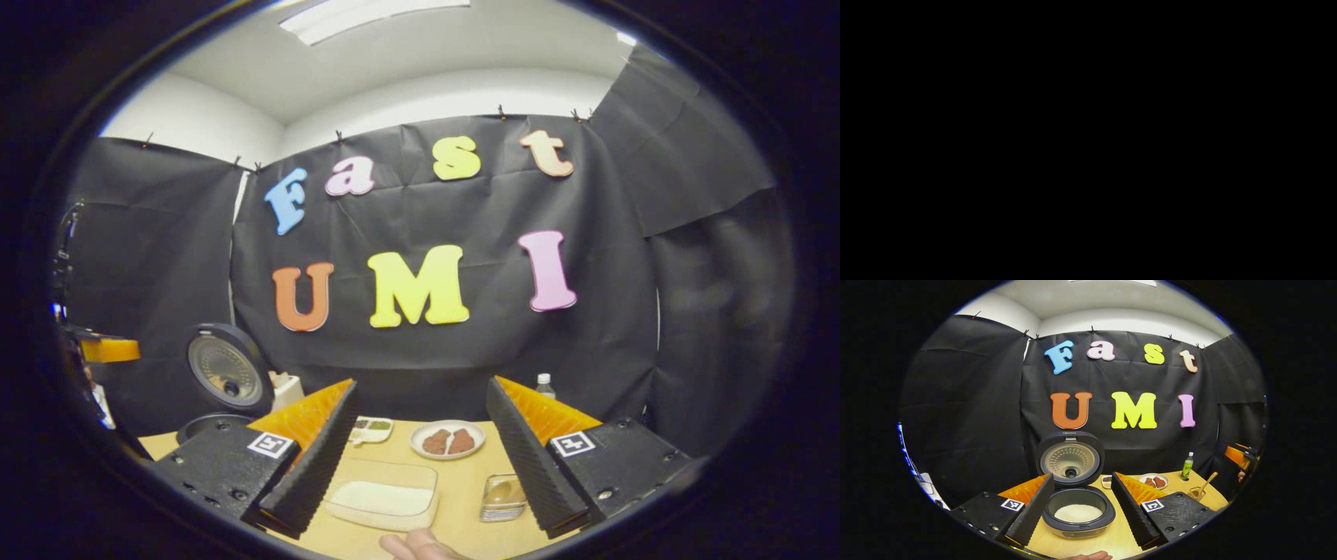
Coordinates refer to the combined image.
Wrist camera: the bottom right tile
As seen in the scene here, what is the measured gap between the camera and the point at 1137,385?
2.672 ft

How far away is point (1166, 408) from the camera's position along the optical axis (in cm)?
76.5

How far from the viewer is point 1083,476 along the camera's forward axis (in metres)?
0.392

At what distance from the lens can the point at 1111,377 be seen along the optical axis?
2.754 ft

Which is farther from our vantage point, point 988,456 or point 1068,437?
point 988,456

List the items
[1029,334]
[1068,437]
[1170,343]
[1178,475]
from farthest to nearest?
[1029,334], [1170,343], [1178,475], [1068,437]

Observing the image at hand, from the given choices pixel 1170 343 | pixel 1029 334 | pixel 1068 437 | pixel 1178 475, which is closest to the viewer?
pixel 1068 437

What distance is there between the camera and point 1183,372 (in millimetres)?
706

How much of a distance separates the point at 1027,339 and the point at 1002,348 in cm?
30.9

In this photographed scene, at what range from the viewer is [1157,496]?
7.3cm

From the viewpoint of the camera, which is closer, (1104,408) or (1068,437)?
(1068,437)

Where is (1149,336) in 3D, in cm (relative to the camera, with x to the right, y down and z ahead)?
(56.0, -86.7, 76.8)

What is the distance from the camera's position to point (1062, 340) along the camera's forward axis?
0.876 meters

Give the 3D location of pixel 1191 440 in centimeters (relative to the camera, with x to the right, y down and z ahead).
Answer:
(79.7, 17.5, 69.1)

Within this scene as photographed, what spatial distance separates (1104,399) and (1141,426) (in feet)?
1.073

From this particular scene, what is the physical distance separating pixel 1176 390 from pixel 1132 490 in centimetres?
96.4

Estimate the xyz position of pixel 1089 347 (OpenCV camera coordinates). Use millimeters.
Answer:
(11, -696, 866)

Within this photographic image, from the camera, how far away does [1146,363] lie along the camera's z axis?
0.787 meters

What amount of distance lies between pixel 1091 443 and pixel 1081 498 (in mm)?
249

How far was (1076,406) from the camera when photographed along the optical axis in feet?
2.822

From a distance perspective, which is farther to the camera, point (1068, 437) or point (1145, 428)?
point (1145, 428)

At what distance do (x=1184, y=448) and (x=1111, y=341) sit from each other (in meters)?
1.167

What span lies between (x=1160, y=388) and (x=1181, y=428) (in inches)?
14.39
